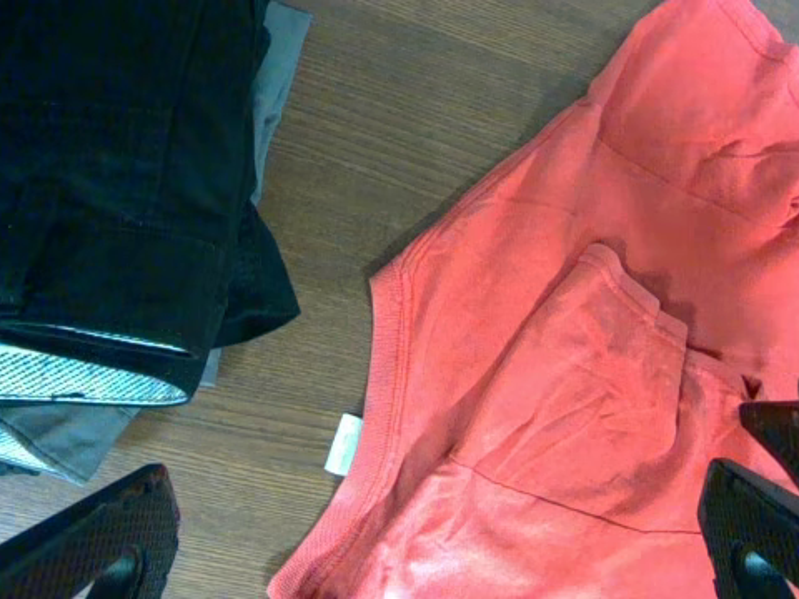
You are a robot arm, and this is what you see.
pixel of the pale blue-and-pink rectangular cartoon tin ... not visible
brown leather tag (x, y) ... no brown leather tag in view
